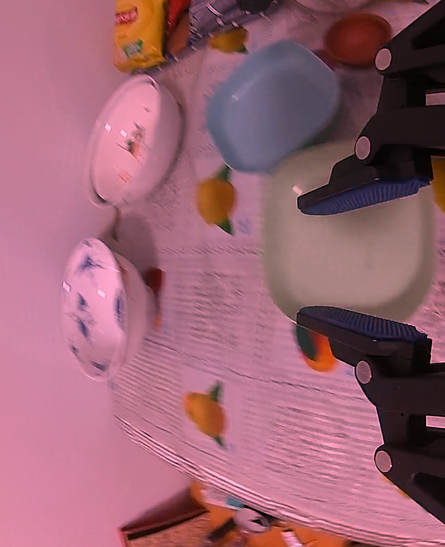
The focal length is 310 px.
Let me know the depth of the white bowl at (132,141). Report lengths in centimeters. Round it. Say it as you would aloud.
forty-four centimetres
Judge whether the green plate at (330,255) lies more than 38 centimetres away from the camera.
no
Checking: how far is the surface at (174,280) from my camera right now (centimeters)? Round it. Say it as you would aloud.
thirty-eight centimetres
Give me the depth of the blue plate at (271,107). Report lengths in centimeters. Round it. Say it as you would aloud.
twenty-eight centimetres
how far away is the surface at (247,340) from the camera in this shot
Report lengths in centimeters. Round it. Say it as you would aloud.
thirty centimetres
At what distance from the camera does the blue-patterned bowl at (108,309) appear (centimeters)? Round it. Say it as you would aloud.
forty-four centimetres
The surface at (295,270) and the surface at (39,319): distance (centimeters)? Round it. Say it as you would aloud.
thirty-seven centimetres
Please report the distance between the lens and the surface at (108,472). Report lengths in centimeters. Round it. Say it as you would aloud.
forty-seven centimetres
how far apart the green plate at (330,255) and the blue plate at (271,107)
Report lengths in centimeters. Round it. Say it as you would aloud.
seventeen centimetres
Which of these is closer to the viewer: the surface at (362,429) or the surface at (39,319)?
the surface at (362,429)
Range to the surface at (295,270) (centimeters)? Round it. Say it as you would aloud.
twenty-six centimetres
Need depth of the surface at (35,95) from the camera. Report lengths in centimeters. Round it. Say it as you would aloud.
thirty-six centimetres
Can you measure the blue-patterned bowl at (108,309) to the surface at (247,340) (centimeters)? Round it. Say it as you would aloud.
twenty-four centimetres
